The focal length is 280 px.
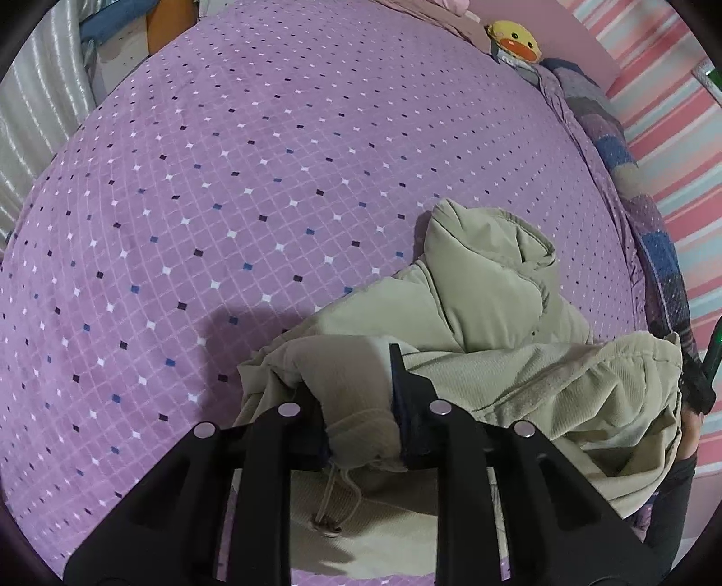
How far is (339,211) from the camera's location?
28.5cm

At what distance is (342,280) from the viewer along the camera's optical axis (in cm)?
26.1

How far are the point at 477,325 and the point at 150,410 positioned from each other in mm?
321

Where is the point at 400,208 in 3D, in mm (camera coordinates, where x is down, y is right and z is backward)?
(-94, 45, -312)

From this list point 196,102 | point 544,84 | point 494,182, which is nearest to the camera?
point 196,102

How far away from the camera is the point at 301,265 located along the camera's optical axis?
0.254 metres

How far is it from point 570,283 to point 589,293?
9.1cm

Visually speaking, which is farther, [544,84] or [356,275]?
[544,84]

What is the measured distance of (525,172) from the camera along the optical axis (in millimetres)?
455

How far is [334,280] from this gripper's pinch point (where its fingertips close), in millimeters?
138

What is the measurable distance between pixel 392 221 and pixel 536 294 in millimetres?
193

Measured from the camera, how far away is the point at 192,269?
0.713 ft

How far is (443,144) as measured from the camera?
1.254 ft

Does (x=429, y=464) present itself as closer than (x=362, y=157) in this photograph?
Yes

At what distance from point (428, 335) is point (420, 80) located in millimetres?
504

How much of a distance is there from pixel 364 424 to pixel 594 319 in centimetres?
58.2

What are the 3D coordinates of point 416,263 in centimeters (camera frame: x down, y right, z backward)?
(-2.6, 5.7, -28.5)

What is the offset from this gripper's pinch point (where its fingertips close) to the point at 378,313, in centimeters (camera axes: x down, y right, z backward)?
(-1.3, 1.5, -11.7)

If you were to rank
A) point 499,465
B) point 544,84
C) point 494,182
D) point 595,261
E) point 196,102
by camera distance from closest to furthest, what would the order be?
point 499,465
point 196,102
point 494,182
point 595,261
point 544,84

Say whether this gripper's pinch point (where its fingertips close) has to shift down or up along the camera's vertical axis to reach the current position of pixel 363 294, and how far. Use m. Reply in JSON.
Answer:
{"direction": "up", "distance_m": 0.030}

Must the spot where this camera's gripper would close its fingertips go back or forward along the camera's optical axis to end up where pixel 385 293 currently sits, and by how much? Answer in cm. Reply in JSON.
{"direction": "forward", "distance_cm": 12.5}

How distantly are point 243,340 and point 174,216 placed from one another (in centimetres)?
14.2

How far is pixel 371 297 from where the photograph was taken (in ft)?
0.818

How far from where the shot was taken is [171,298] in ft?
0.667

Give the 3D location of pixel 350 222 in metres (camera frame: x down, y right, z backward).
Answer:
(-0.070, -0.011, -0.285)

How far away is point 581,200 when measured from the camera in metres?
0.556

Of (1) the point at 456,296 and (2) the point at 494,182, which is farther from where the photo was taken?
(2) the point at 494,182
